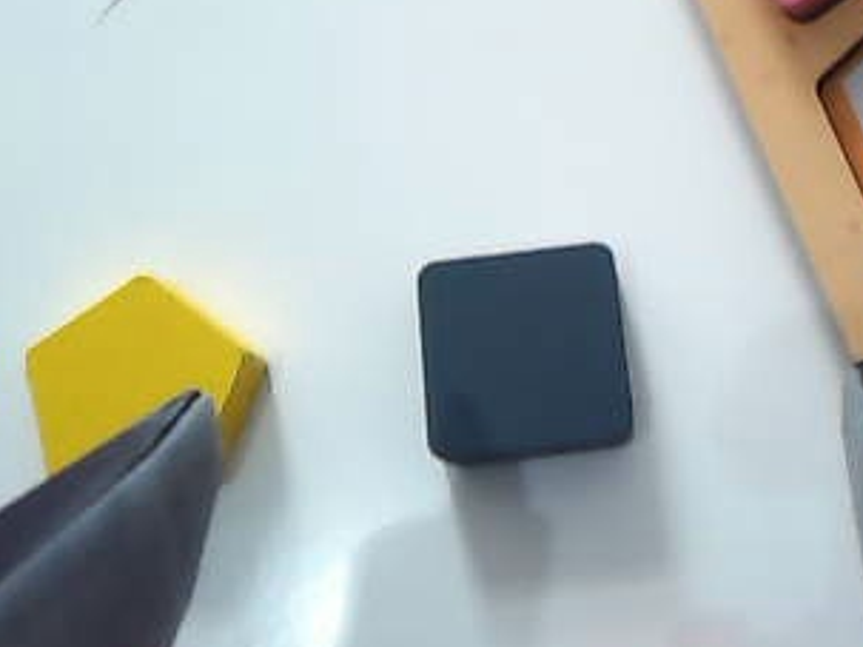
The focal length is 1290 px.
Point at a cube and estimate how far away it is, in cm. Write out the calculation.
Pixel: (525, 352)
Opposite edges: (511, 250), (534, 457)
Size in the image = √((534 - 511)² + (457 - 250)²) = 208 px
Real size ≈ 3.2 cm
Distance from the camera = focal length × real size / size in the image = 1290 × 3.2 / 208 = 19.8 cm
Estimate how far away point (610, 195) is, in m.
0.22
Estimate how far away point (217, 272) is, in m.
0.22
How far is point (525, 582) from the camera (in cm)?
20.6
